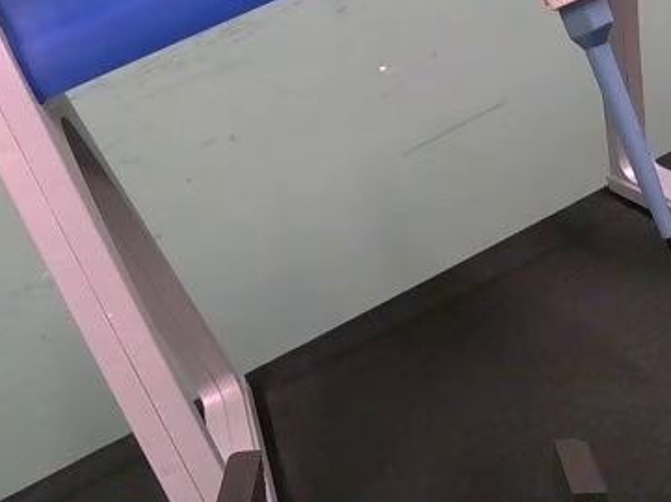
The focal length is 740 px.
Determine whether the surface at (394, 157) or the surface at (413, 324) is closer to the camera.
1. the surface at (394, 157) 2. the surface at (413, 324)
2
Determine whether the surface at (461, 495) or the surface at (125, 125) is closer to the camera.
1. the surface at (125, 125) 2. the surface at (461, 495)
2
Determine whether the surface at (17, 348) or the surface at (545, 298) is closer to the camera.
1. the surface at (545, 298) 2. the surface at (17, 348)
1
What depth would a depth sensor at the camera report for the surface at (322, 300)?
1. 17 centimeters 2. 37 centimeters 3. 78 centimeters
3
